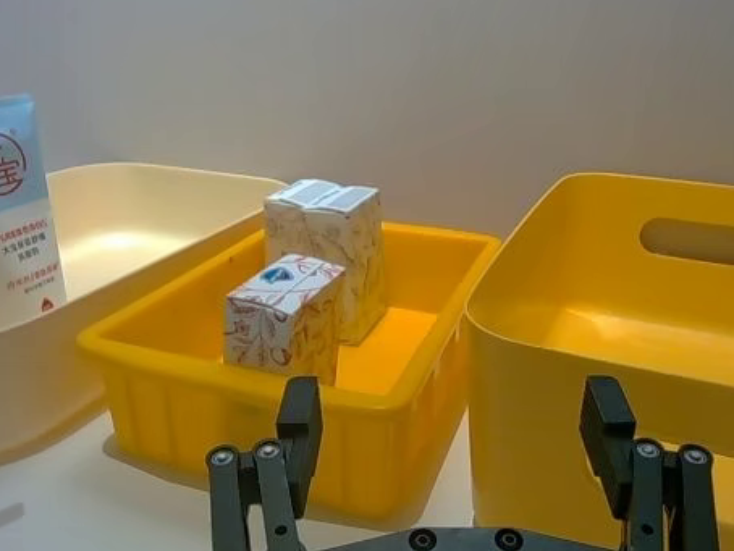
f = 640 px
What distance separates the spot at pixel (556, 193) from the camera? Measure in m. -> Approximately 0.442m.
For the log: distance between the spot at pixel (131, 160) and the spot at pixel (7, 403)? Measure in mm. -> Close to 377mm.
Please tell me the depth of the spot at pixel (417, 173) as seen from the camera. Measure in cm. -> 53.8cm from the camera.
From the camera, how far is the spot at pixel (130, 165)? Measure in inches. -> 25.9in.
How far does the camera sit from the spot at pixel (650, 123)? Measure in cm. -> The depth is 44.7cm.
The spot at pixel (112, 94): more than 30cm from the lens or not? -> yes
